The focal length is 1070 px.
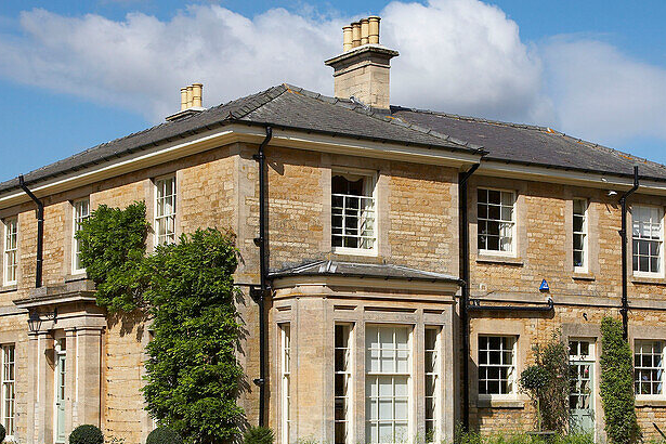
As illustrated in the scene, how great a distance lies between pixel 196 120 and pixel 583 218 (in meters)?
9.39

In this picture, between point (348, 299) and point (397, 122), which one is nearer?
point (348, 299)

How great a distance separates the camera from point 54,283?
2607 centimetres

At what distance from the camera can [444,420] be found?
2051 centimetres

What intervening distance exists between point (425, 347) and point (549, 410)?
14.5 feet

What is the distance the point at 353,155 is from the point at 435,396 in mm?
5085

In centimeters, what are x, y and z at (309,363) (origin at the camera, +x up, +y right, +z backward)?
(-257, -43, -1935)

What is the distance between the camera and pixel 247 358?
20208mm

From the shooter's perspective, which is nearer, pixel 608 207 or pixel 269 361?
pixel 269 361

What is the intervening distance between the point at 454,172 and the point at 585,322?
5117 mm

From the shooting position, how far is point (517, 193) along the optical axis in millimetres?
24383

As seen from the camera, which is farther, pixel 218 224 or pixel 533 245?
pixel 533 245

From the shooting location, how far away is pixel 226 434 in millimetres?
19634

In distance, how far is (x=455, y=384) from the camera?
21.6 metres

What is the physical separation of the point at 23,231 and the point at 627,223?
15313 mm

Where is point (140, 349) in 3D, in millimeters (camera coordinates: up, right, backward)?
(-2627, -3963, -22169)

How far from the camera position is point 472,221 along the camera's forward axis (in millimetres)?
23645

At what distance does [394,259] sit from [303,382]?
3.69 m

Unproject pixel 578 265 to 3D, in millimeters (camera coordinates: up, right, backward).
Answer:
(-1043, 5882, -25263)

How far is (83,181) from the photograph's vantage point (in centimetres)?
2499

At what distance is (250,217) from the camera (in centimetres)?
2041
